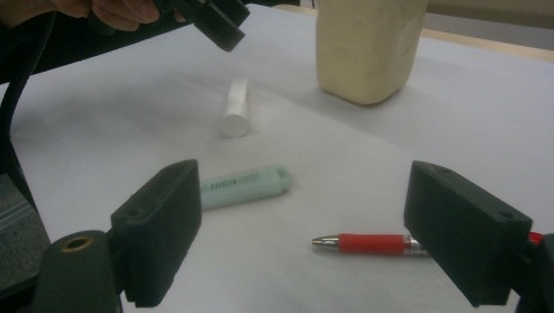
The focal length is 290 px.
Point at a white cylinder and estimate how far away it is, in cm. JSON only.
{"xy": [235, 108], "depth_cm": 27.1}
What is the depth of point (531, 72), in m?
0.33
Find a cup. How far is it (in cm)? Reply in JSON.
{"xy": [370, 44], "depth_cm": 24.9}
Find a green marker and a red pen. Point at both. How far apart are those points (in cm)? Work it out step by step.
Green marker: at (242, 187), depth ≈ 21.0 cm
Red pen: at (371, 243), depth ≈ 17.3 cm
Offset across the image ≈ 8.8 cm
Depth offset = 21.0 − 17.3 = 3.7 cm
Straight-line distance = √(offset across the image² + depth offset²) = √(8.8² + 3.7²) = 9.5 cm
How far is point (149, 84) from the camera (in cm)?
38.1
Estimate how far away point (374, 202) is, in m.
0.21
